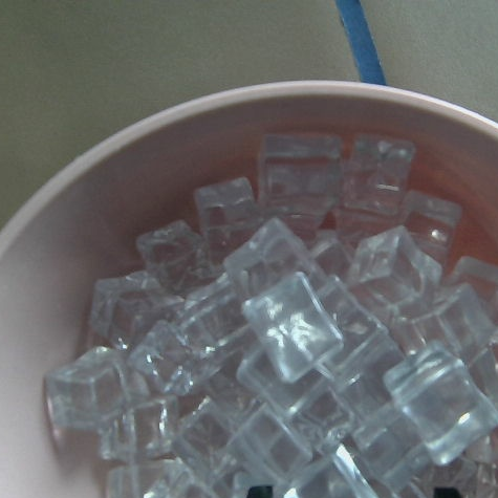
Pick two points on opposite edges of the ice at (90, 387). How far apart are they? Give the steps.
True span ≈ 2.3 cm
Edges: (75, 361), (109, 422)
Span in the image = √((109 − 75)² + (422 − 361)²) = 70 px
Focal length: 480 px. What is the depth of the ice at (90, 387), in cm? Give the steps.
Depth = focal length × true span / span in the image = 480 × 2.3 / 70 = 15.8 cm
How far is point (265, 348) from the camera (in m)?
0.157
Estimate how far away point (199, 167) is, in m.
0.150
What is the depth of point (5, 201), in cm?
21.1
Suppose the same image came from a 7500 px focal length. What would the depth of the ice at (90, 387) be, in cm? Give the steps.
Depth = focal length × true span / span in the image = 7500 × 2.3 / 70 = 246.4 cm
